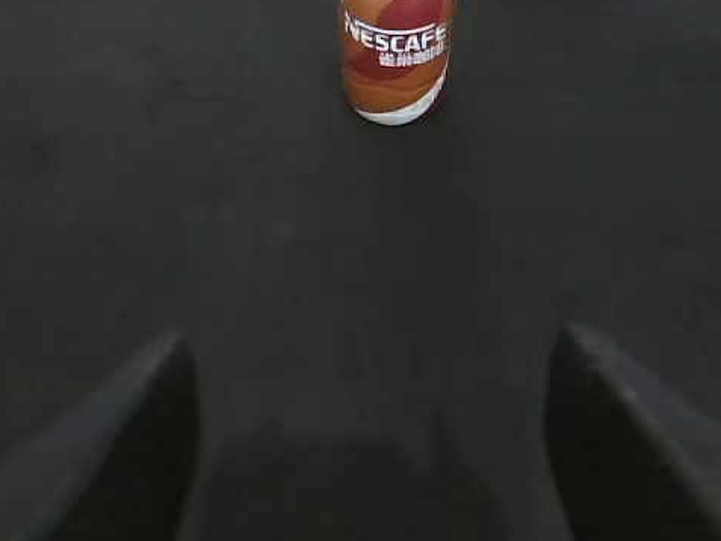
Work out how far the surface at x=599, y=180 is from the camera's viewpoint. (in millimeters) 341 millimeters
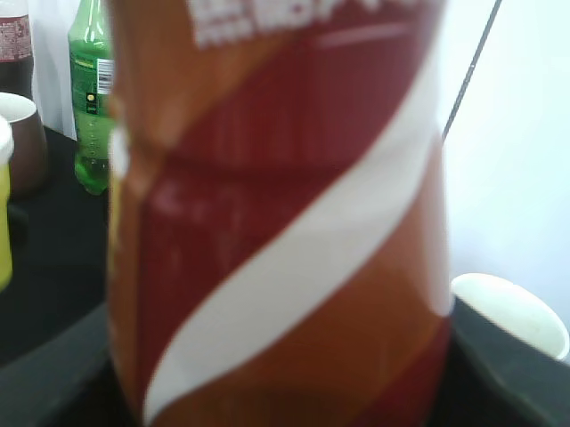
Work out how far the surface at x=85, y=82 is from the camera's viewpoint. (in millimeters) 374 millimeters
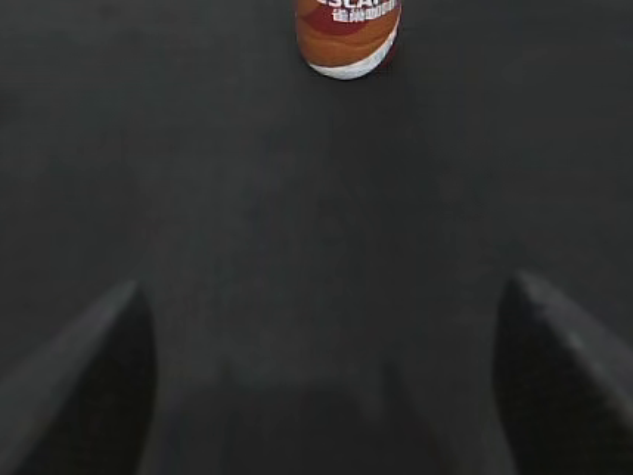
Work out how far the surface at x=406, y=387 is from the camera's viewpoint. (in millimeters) 277 millimeters
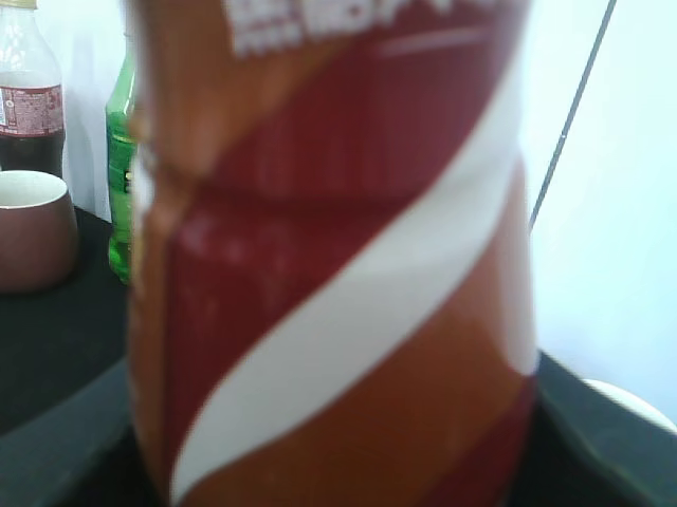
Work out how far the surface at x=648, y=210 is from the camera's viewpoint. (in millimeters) 350 millimeters
